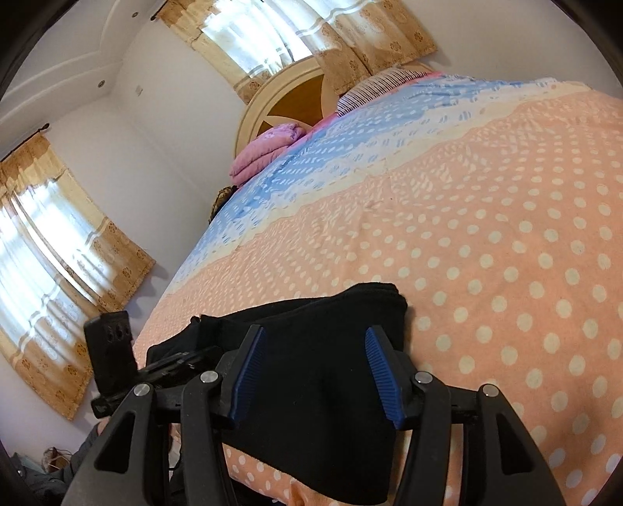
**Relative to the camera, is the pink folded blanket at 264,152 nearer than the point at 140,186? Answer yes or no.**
Yes

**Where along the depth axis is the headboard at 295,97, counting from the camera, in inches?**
The depth is 57.4 in.

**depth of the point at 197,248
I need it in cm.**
Looks like 106.7 cm.

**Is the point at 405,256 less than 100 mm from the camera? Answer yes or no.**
No

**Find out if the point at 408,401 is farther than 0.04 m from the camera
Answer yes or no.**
Yes

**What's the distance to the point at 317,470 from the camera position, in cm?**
About 9.6 cm.

